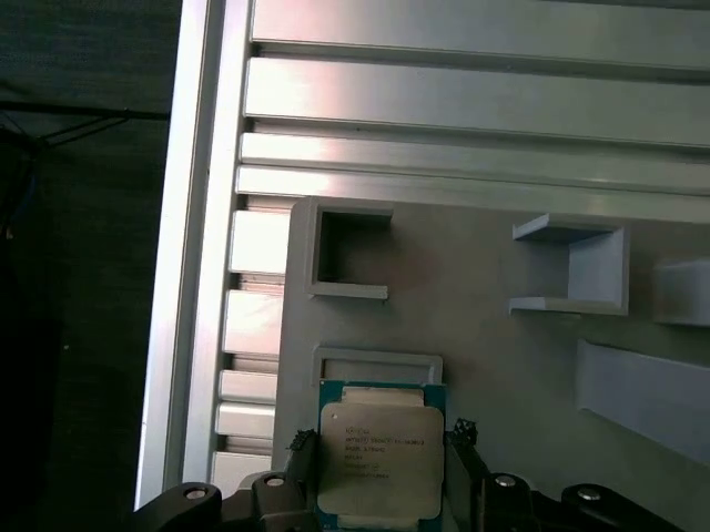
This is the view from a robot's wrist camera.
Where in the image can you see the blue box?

Blue box not found.

